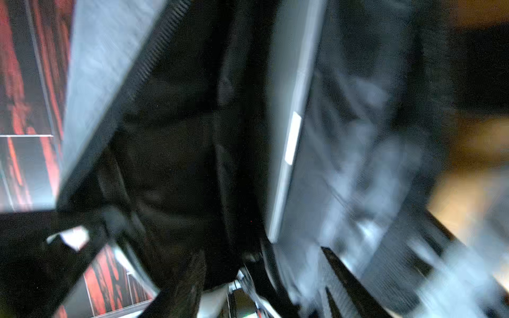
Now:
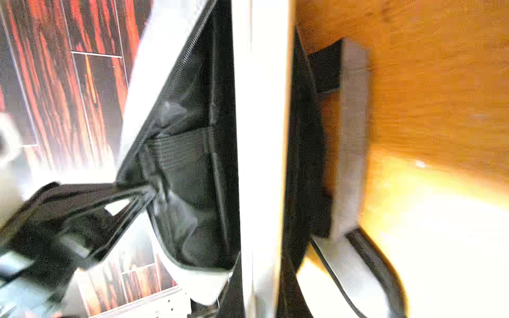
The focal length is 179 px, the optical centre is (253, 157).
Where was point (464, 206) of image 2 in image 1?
out of view
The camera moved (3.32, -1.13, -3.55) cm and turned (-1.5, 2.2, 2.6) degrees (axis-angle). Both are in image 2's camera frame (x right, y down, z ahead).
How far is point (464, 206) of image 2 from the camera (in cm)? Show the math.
Same point in image 1: out of view, so can't triangulate
Estimated depth ≈ 9.2 cm
